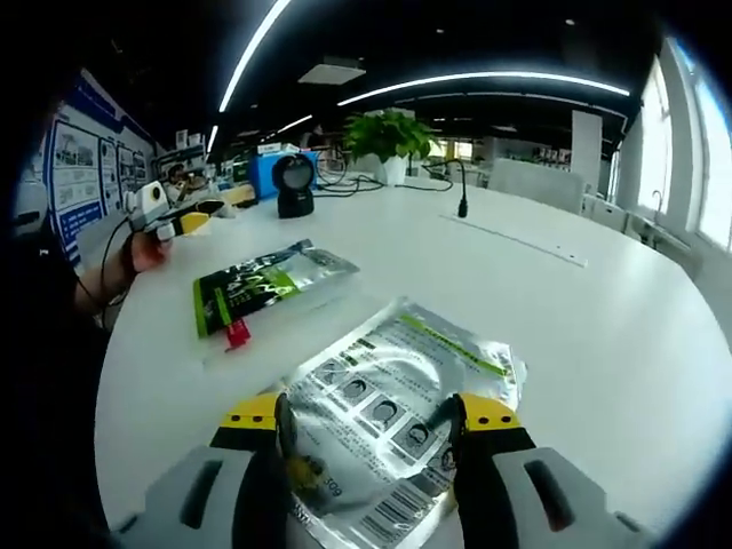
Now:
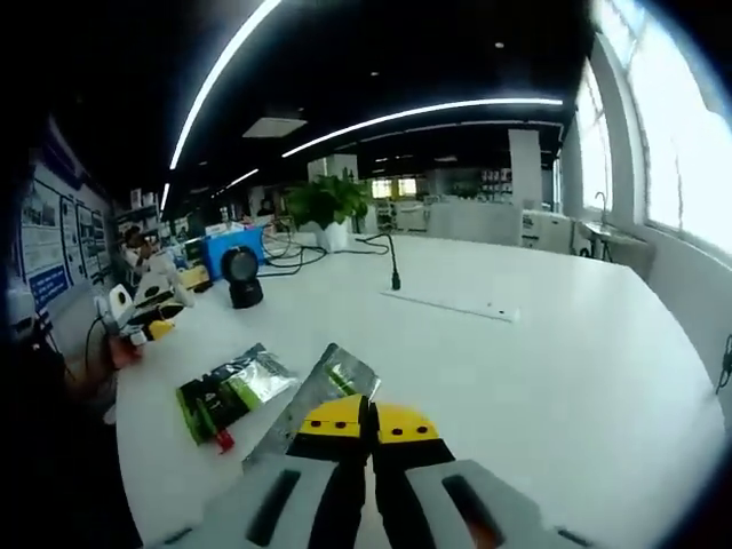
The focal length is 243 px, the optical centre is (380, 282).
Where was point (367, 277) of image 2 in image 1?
[429, 205]
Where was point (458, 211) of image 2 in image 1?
[520, 171]
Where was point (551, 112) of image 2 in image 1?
[617, 101]
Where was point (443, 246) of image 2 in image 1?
[504, 197]
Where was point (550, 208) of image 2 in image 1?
[604, 199]
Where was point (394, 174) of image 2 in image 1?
[451, 136]
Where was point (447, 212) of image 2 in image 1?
[510, 170]
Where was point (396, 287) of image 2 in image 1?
[462, 215]
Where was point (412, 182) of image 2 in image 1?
[468, 146]
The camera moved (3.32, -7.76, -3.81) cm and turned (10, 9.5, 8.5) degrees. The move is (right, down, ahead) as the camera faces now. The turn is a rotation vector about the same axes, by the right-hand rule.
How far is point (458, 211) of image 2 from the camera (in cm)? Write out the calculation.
Same point in image 1: (520, 171)
Lens distortion: too large to triangulate
Depth by eye: about 105.9 cm
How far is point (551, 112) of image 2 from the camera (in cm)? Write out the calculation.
Same point in image 1: (617, 101)
Lens distortion: too large to triangulate
Depth by eye: about 272.8 cm
